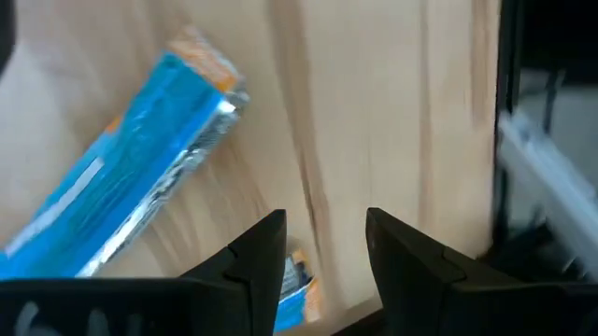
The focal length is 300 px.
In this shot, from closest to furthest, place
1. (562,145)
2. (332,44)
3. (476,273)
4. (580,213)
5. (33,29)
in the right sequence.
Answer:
(476,273) → (33,29) → (332,44) → (580,213) → (562,145)

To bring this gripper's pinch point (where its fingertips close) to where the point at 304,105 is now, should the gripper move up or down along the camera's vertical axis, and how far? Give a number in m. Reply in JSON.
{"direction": "up", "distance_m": 0.052}

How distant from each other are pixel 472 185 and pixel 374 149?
0.309 ft

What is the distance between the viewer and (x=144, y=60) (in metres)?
0.122

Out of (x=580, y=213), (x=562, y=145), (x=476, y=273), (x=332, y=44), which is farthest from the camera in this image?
(x=562, y=145)

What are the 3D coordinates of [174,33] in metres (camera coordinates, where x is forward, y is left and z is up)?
(0.123, 0.052, 0.057)

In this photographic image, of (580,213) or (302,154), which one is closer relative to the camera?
(302,154)

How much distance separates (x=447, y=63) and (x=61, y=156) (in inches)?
7.86

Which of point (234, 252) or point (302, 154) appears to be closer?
point (234, 252)

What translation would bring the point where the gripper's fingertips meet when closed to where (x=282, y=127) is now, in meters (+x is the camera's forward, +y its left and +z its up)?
(0.042, 0.019, 0.041)

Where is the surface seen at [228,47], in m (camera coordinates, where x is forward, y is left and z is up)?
(0.132, 0.032, 0.054)

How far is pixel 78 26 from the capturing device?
0.364 ft

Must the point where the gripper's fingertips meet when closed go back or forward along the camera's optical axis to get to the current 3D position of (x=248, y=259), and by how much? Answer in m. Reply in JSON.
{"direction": "back", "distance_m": 0.041}

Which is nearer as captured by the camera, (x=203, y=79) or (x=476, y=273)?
(x=476, y=273)

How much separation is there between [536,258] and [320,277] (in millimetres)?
164

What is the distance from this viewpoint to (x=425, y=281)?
6.5 cm

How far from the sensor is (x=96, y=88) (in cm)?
11.9

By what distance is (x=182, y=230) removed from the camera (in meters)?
0.150

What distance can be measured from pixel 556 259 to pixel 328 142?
7.48 inches

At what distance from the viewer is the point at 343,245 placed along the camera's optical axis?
191 mm

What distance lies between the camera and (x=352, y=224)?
0.618ft

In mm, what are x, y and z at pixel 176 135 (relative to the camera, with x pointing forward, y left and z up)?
(119, 49, 14)

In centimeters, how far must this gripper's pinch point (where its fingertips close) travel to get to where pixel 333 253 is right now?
8.7

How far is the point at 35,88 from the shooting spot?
11.2 centimetres

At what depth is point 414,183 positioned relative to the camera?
0.646ft

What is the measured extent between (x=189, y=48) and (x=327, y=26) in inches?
2.55

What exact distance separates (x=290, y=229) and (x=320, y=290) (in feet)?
0.176
